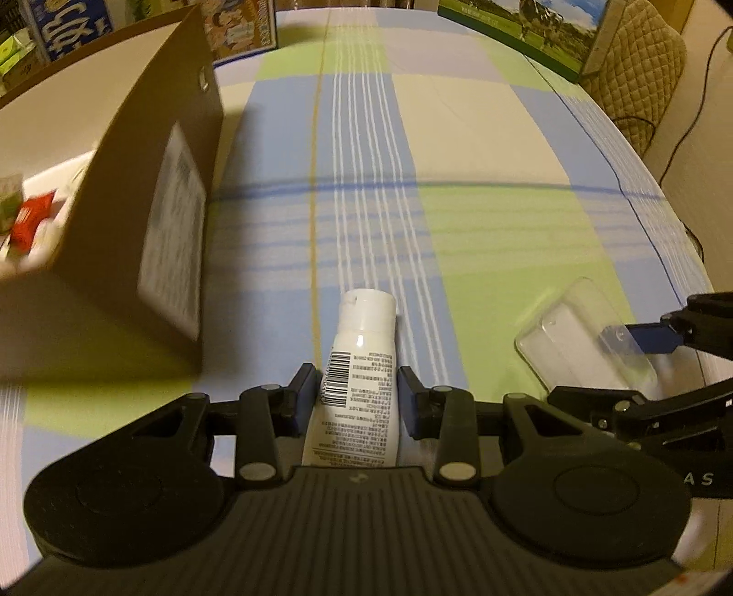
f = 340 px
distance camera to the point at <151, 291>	12 centimetres
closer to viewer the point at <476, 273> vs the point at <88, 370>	the point at <88, 370>
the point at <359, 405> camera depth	13 centimetres
